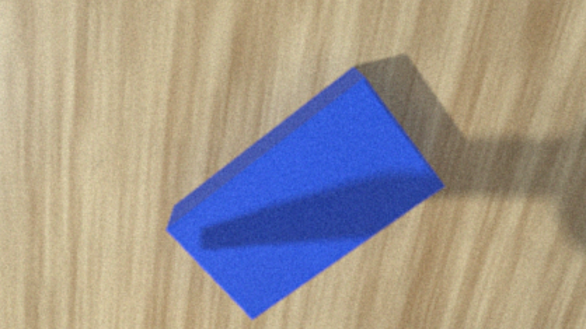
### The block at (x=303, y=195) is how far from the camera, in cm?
18

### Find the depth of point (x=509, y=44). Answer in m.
0.19

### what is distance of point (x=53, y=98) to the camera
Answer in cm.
19

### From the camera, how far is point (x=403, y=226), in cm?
21

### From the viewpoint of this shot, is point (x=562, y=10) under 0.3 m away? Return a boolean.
True

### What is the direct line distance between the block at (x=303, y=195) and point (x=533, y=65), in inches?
4

